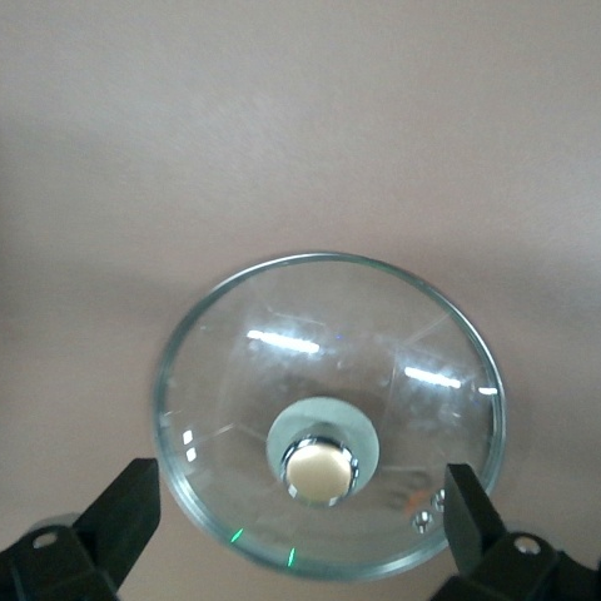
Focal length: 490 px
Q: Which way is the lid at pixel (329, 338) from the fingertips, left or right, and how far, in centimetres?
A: Right 0.8cm
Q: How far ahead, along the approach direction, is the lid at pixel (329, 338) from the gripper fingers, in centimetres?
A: Around 15.8cm
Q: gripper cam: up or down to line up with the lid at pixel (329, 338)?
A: Up
